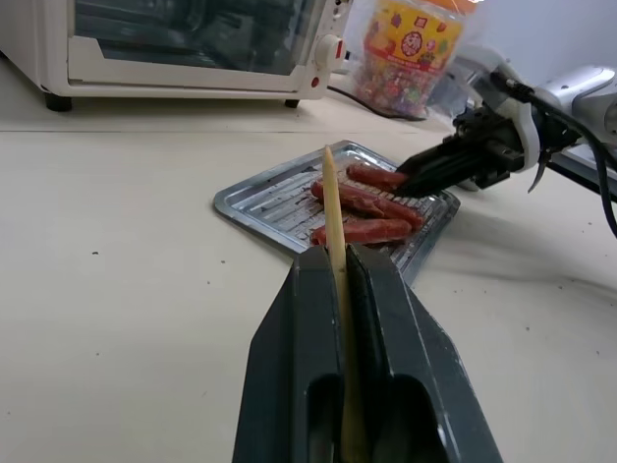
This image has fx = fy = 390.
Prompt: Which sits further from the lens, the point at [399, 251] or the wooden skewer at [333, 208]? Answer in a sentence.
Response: Seen from the camera, of the wooden skewer at [333, 208] and the point at [399, 251] the further one is the point at [399, 251].

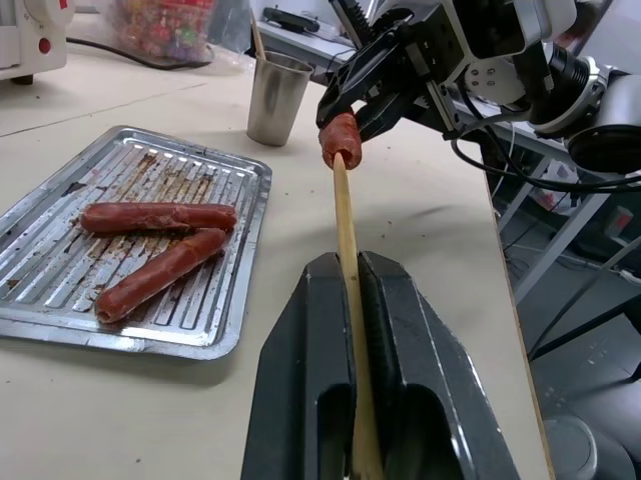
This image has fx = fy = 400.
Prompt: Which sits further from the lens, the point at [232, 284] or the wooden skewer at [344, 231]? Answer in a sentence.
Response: Seen from the camera, of the wooden skewer at [344, 231] and the point at [232, 284] the further one is the point at [232, 284].

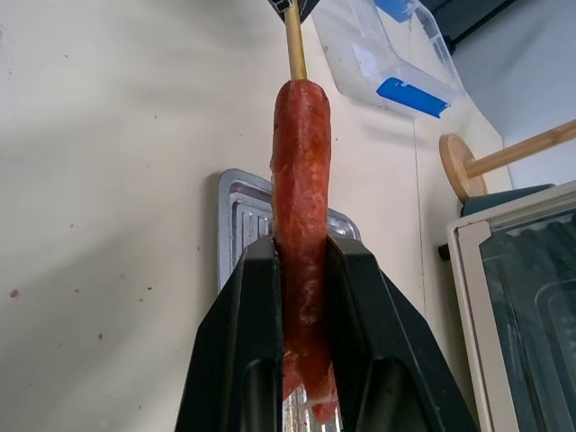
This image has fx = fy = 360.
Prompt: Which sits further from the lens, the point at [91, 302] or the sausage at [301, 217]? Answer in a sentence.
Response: Seen from the camera, of the sausage at [301, 217] and the point at [91, 302] the further one is the point at [91, 302].

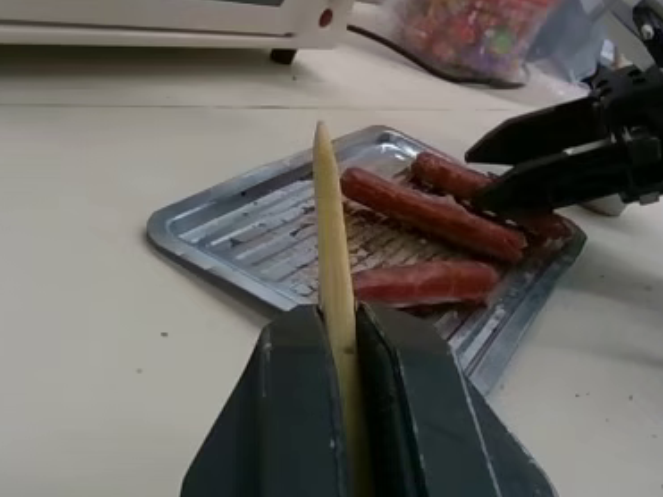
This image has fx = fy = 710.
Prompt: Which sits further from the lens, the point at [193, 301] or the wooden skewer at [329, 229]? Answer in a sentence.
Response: Seen from the camera, of the wooden skewer at [329, 229] and the point at [193, 301] the further one is the point at [193, 301].

